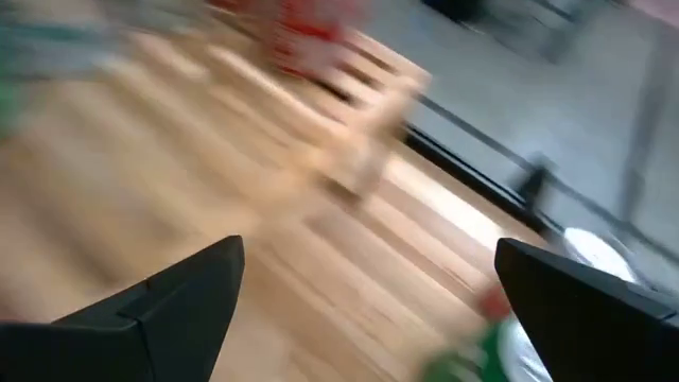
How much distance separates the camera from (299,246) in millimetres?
344

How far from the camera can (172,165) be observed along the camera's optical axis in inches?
6.70

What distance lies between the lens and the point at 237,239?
101 millimetres

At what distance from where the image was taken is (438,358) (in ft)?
1.007

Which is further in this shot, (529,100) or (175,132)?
(529,100)

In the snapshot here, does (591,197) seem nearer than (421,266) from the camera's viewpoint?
No

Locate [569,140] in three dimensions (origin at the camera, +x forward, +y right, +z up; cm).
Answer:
(204.9, 134.3, 30.3)

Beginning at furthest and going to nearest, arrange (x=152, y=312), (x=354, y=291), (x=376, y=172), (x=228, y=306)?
(x=376, y=172)
(x=354, y=291)
(x=228, y=306)
(x=152, y=312)

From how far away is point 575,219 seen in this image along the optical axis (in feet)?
5.532

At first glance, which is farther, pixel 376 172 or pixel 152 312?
pixel 376 172

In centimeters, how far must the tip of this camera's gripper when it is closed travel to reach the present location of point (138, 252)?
10.3

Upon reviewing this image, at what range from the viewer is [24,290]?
0.126 m

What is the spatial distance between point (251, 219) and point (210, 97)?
87mm

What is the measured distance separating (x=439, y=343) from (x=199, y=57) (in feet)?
0.998

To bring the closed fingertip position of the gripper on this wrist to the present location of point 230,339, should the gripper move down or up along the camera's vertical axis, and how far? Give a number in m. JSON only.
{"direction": "down", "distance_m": 0.104}

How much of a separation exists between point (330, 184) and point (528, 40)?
2.952 metres

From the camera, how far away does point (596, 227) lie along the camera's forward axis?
5.523 ft

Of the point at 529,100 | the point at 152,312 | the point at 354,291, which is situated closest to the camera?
the point at 152,312

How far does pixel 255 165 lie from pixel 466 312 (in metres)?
0.265

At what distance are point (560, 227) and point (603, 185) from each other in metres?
1.874

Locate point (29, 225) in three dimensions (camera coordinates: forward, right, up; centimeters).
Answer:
(14.0, -13.0, -1.4)

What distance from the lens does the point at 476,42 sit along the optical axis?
248.9 centimetres

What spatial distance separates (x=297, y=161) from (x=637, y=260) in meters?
2.032

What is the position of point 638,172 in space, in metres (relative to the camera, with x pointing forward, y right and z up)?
(2.013, 1.731, 0.109)

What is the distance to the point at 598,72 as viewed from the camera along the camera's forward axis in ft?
8.650

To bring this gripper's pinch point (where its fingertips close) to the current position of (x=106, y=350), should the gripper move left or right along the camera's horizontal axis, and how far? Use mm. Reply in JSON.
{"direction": "left", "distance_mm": 47}

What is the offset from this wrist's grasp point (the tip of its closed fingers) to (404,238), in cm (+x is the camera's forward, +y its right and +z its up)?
(26.6, 5.4, -3.3)
